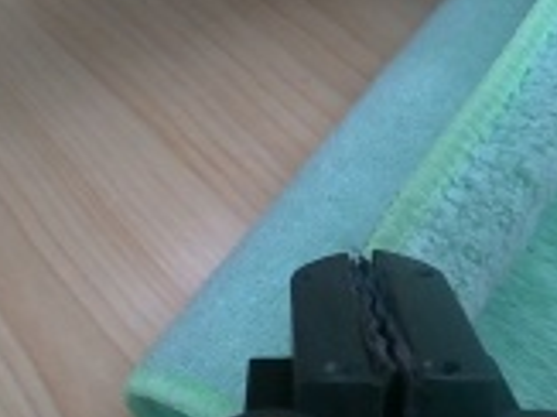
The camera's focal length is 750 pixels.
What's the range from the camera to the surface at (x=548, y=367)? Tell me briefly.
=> The estimated depth of the surface at (x=548, y=367) from the camera is 18.0 cm.
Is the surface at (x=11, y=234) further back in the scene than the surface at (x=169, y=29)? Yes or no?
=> no
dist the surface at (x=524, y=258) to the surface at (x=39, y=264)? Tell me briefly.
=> The 3D distance between the surface at (x=524, y=258) and the surface at (x=39, y=264) comes to 13.1 cm.
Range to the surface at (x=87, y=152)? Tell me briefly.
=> The z-distance from the camera to the surface at (x=87, y=152) is 22.5 cm.
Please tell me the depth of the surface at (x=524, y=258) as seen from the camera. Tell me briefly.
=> The distance from the camera to the surface at (x=524, y=258) is 19.9 cm.
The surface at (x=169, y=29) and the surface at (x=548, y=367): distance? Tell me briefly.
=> A string stretched from the surface at (x=169, y=29) to the surface at (x=548, y=367) would measure 16.3 cm.
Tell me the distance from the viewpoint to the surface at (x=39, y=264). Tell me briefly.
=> The camera sees the surface at (x=39, y=264) at a depth of 20.2 cm.
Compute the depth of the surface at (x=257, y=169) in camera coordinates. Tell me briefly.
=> Relative to the camera, the surface at (x=257, y=169) sits at a depth of 21.9 cm.
